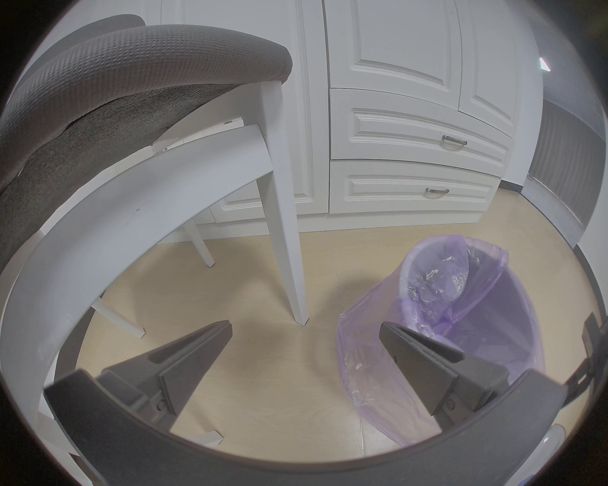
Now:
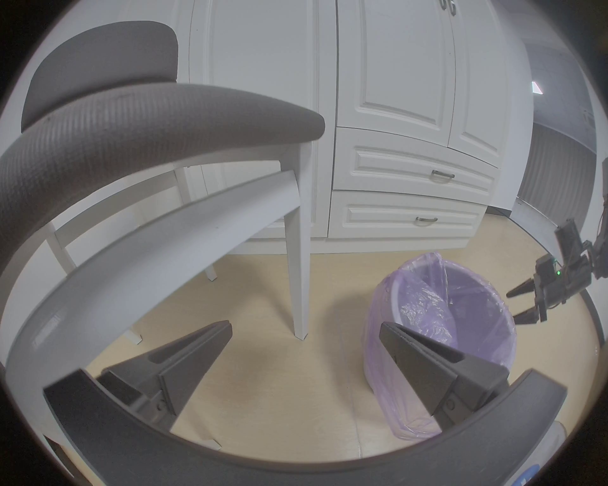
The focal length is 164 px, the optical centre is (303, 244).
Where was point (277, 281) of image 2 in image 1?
[277, 263]
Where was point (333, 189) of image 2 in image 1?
[332, 158]
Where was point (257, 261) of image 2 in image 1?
[256, 242]
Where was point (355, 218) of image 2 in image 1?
[358, 190]
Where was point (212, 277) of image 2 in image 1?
[209, 263]
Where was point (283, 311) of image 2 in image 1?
[283, 295]
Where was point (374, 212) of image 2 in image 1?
[379, 183]
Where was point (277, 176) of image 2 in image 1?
[230, 132]
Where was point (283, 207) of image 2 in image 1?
[243, 173]
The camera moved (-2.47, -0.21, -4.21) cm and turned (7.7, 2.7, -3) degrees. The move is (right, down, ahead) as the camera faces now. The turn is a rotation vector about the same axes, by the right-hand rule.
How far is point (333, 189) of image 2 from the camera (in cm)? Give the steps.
Match in image 1: (332, 158)
Lens distortion: too large to triangulate
Depth by eye ≈ 48.6 cm
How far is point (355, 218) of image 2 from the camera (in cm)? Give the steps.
Match in image 1: (358, 190)
Lens distortion: small
With the camera's turn undone = (358, 190) rotated by (-7.7, -2.7, 3) degrees = (350, 217)
Shift in x = 350 - 355 = -5 px, too small to triangulate
Depth by eye ≈ 55.3 cm
